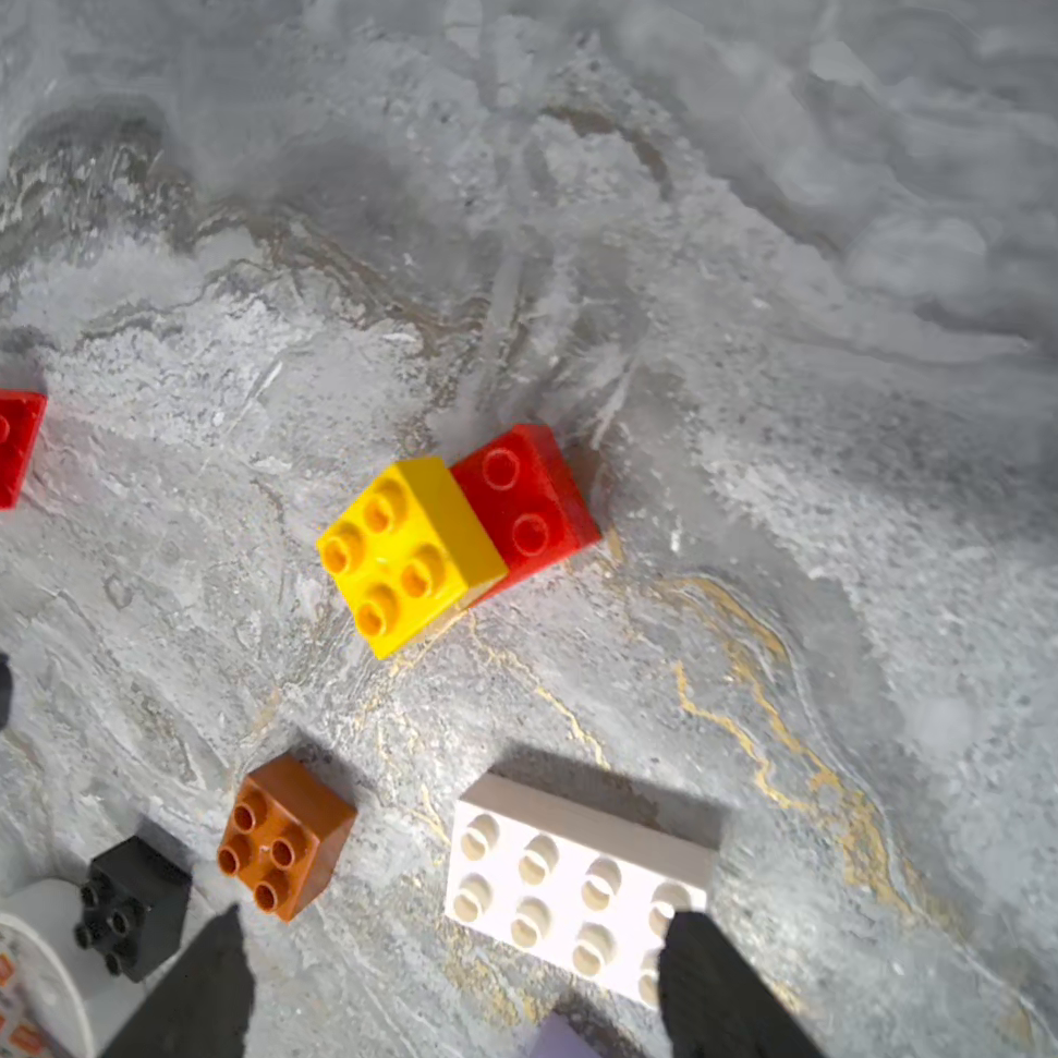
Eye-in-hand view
To fit around the yellow brick at pixel [411, 562], the fingers should spread 1.4 inches.
Comparing the yellow brick at pixel [411, 562] and the small orange lego brick at pixel [288, 825], the more distant object is the small orange lego brick.
